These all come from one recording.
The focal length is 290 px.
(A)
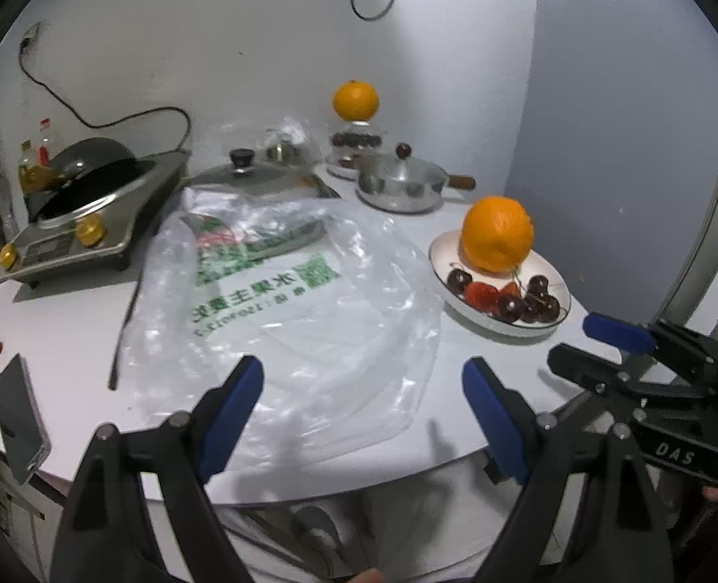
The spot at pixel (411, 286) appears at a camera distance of 10.6 inches.
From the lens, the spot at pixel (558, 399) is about 8.4 inches away.
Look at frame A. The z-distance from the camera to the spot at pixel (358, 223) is 12.6 inches.
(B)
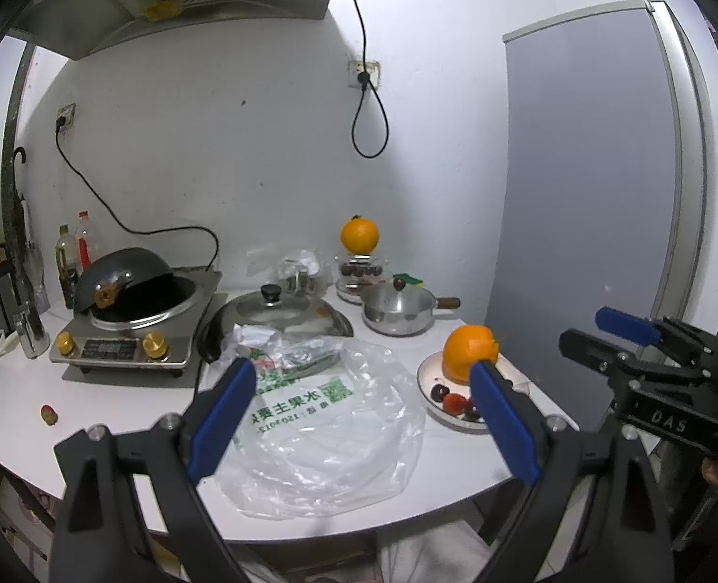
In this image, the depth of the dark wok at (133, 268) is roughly 19.3 inches.
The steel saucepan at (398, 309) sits 24.3 inches from the camera.
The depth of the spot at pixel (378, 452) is 12.5 inches.
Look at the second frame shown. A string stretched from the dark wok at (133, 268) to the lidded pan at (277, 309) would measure 13.6 inches.
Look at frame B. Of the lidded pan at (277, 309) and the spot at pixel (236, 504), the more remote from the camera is the lidded pan at (277, 309).
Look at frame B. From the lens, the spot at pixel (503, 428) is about 3.1 inches away.
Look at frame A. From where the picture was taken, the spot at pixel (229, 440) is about 3.0 inches away.
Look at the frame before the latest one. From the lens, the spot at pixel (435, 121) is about 26.6 inches away.
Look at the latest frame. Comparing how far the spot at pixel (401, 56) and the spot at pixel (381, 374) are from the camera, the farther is the spot at pixel (401, 56).
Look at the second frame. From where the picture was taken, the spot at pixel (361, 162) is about 30.1 inches away.
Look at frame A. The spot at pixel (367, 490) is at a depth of 6.4 inches.
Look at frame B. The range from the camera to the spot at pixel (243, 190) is 28.0 inches.
